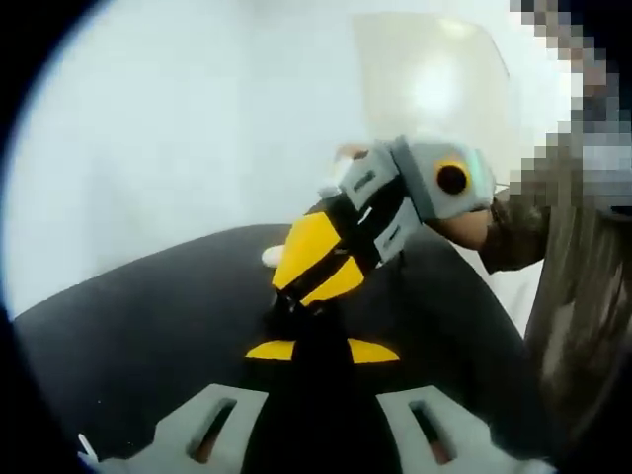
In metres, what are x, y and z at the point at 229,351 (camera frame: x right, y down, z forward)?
(-0.066, 0.078, 0.126)

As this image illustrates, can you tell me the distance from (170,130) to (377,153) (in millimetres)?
636

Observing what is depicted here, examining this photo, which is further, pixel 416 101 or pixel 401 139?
pixel 416 101

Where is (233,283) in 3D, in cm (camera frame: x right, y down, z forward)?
(-11.2, 5.3, 24.5)

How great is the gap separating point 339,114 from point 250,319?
0.649 m

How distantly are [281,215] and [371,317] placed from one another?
2.075 feet

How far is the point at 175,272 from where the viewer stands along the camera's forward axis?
29.2 centimetres

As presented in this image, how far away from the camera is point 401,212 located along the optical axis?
15.6 cm

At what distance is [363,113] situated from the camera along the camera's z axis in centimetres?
56.0

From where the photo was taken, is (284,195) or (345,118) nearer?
(345,118)

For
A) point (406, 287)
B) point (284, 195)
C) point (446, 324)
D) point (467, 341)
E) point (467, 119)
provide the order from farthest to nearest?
1. point (284, 195)
2. point (467, 119)
3. point (406, 287)
4. point (446, 324)
5. point (467, 341)

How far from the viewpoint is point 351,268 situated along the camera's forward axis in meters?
0.128

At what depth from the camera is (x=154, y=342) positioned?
0.120 m

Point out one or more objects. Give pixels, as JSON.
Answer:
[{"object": "black mat", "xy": [148, 326]}]

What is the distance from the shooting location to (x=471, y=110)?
432 millimetres

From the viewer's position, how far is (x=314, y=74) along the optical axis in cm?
56.1

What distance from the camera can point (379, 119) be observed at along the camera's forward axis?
1.811 ft

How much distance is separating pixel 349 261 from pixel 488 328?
0.428 ft
